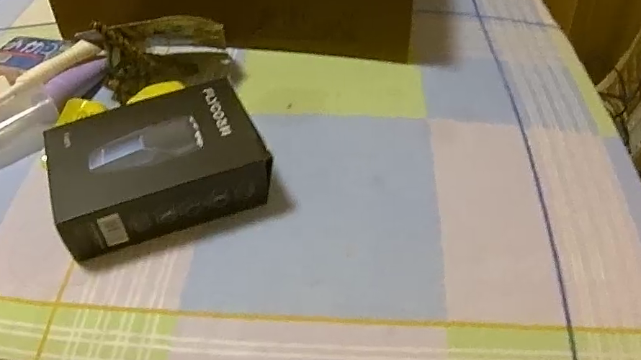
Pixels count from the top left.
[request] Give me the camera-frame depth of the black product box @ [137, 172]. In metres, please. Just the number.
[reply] 0.304
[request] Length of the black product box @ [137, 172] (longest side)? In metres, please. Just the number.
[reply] 0.128
